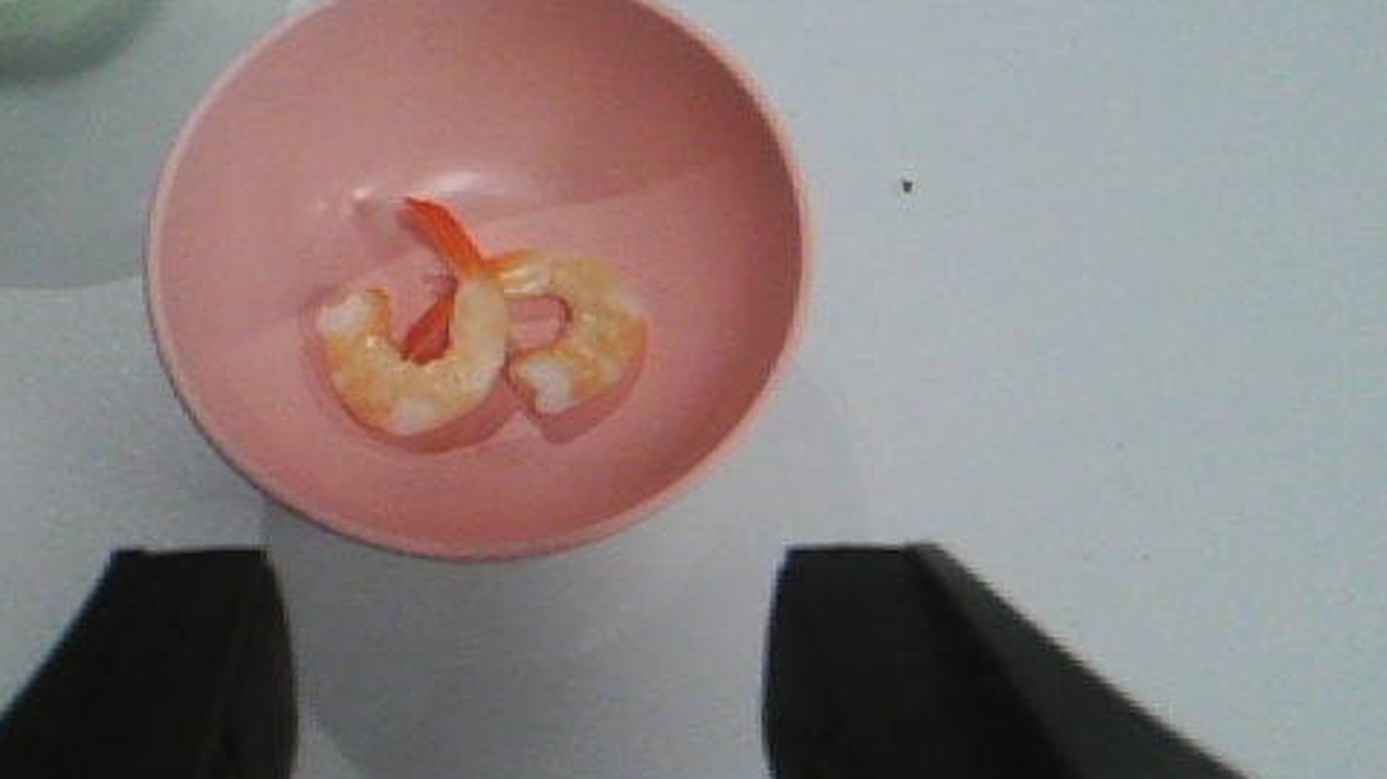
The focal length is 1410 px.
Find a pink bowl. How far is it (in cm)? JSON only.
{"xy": [525, 94], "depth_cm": 33.3}
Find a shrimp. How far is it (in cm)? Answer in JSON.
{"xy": [403, 398], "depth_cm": 31.5}
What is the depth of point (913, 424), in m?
0.327
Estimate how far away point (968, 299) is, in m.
0.341
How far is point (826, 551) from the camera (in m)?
0.108
